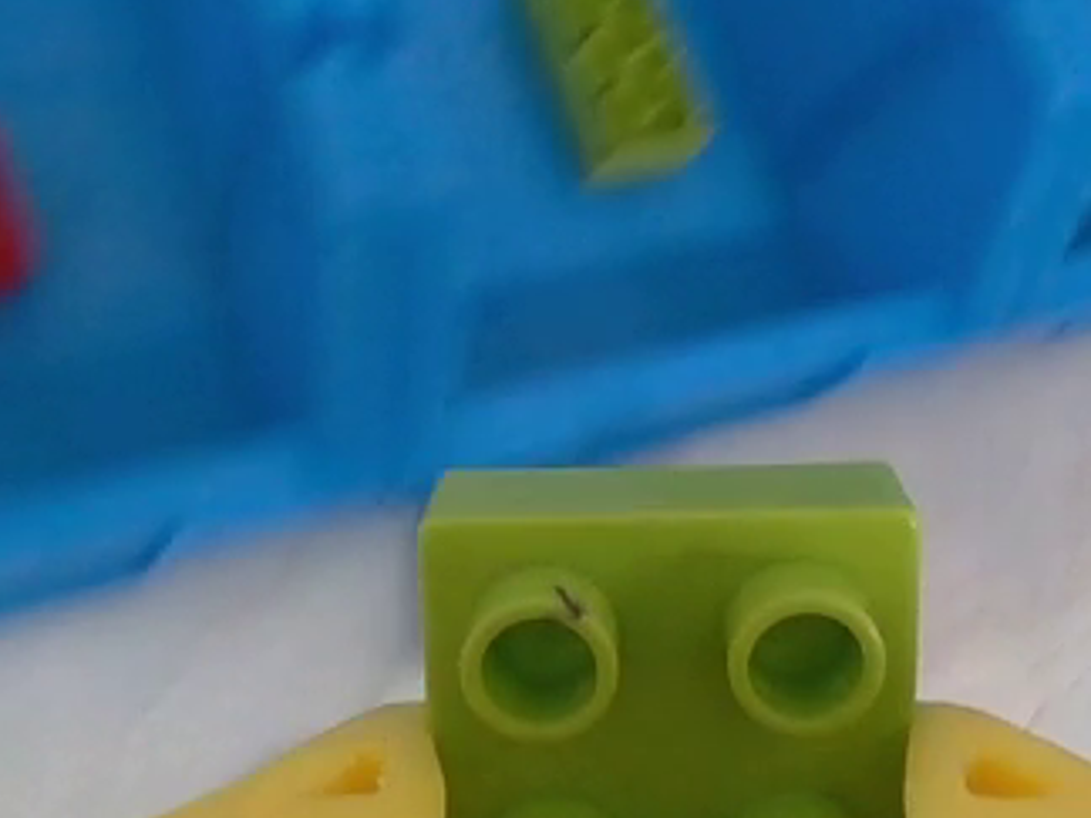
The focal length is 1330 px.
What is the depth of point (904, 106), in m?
0.318
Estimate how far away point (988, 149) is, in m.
0.296
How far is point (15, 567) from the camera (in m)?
0.221
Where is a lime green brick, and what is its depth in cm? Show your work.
Position in the image: (594, 1)
Edge pixels: (552, 76), (668, 32)
Apparent size = sqrt((668 - 552)^2 + (76 - 32)^2) = 124 px
Actual size ≈ 3.4 cm
Distance from the camera = focal length * actual size / apparent size = 1330 * 3.4 / 124 = 36.5 cm
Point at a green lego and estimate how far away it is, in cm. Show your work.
Position in the image: (668, 651)
Edge pixels: (446, 780), (904, 780)
Apparent size = 904 - 446 = 458 px
Actual size ≈ 2.9 cm
Distance from the camera = focal length * actual size / apparent size = 1330 * 2.9 / 458 = 8.4 cm
